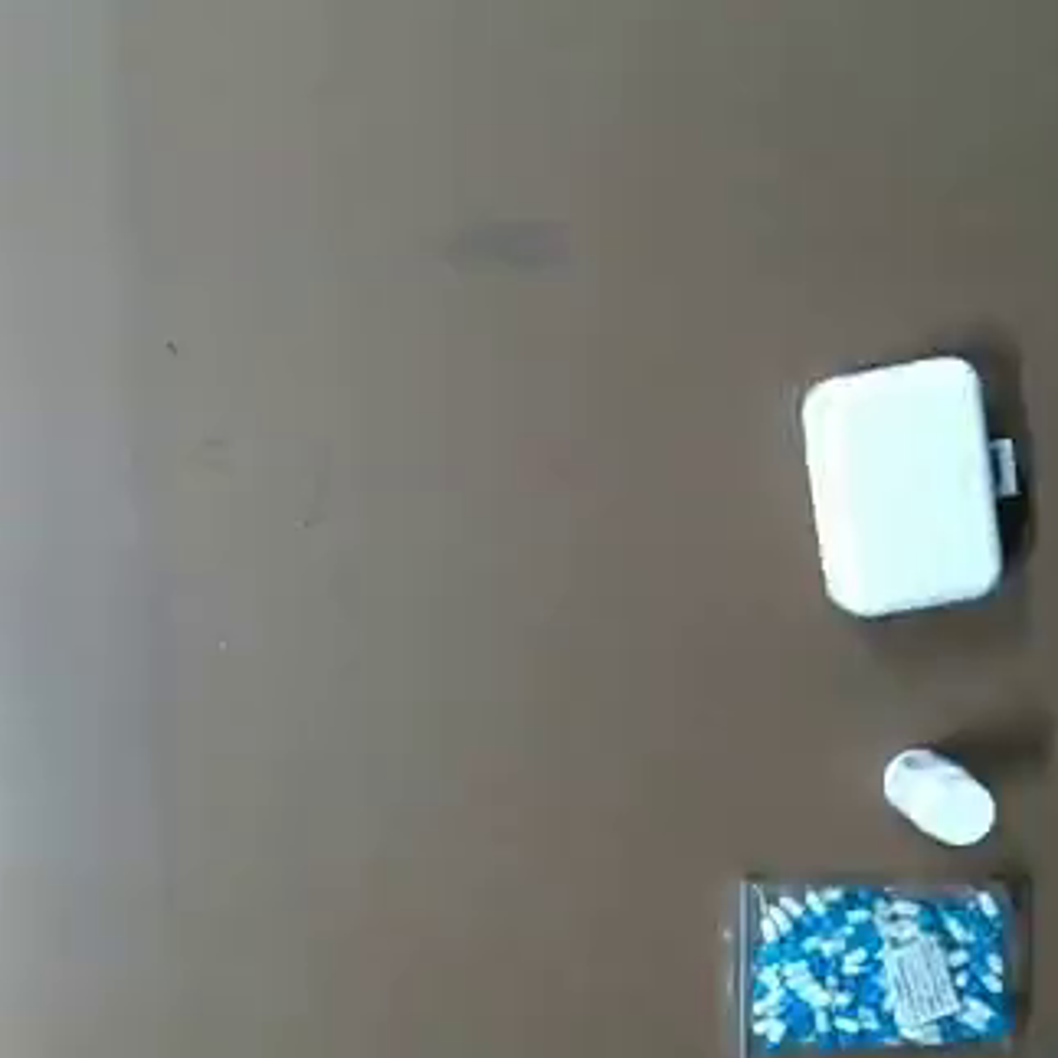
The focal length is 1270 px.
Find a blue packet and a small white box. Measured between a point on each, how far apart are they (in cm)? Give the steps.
Blue packet: pixel (853, 967), depth ≈ 62.2 cm
Small white box: pixel (895, 437), depth ≈ 56.0 cm
Difference in the image plane ≈ 25.0 cm
Depth difference = 62.2 − 56.0 = 6.2 cm
Total distance = √(difference in the image plane² + depth difference²) = √(25.0² + 6.2²) = 25.8 cm
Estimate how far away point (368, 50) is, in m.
0.569
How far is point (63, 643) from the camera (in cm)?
61.2
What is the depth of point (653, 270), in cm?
58.2
